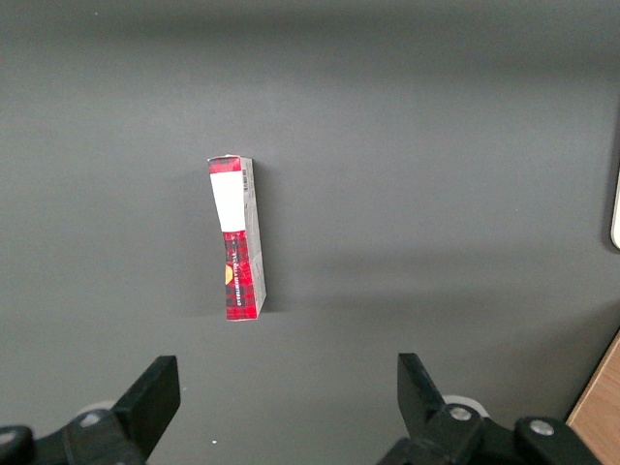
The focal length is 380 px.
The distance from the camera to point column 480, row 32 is 47.5 cm.
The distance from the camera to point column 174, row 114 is 49.6 cm.
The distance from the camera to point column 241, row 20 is 47.3 cm.
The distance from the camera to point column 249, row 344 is 56.4 cm.
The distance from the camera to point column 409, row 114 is 49.7 cm.
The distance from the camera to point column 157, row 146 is 50.3 cm.
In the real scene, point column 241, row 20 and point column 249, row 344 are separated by 44.5 cm, point to point.
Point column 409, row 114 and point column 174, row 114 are 31.0 cm apart.
